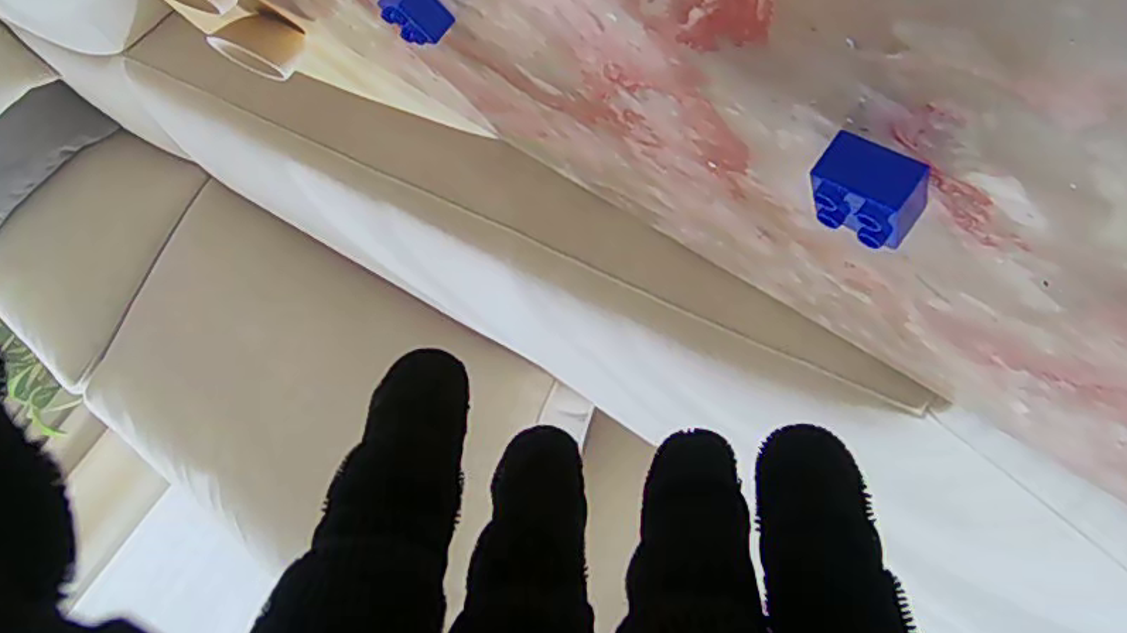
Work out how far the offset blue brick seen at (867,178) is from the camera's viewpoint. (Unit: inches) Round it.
About 10 inches.
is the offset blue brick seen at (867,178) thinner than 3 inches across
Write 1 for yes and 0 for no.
1
